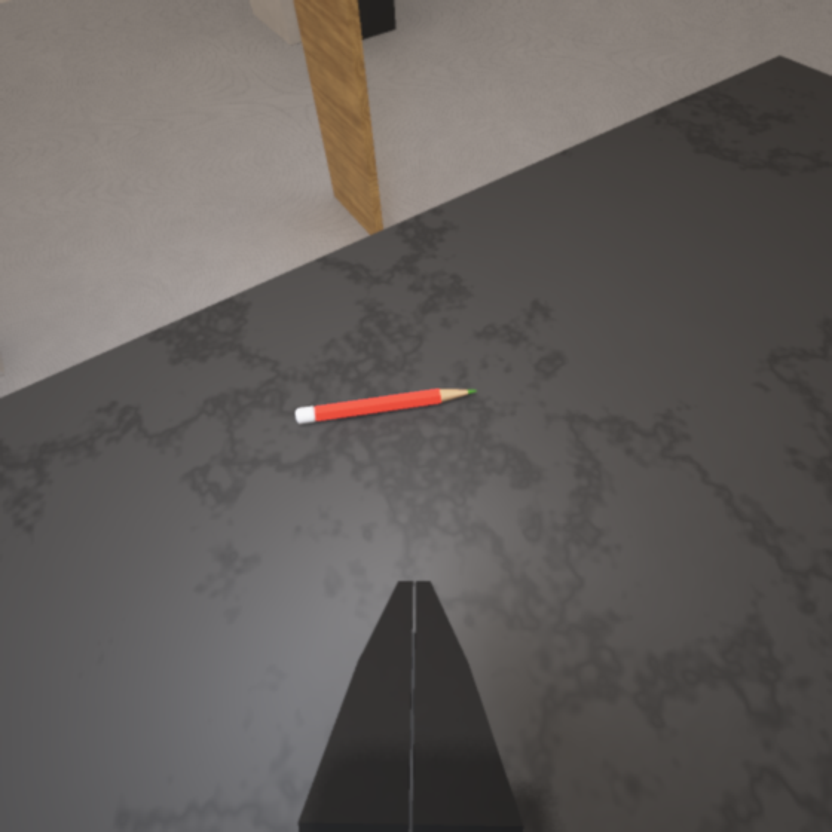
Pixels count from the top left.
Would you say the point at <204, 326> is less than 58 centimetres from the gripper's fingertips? yep
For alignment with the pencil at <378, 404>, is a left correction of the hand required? yep
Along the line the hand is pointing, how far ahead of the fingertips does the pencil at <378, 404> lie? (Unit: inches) 5.1 inches
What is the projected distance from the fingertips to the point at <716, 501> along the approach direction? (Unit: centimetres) 8.7 centimetres
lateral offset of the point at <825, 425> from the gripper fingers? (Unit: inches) right by 9.4 inches
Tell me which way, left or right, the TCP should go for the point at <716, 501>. right
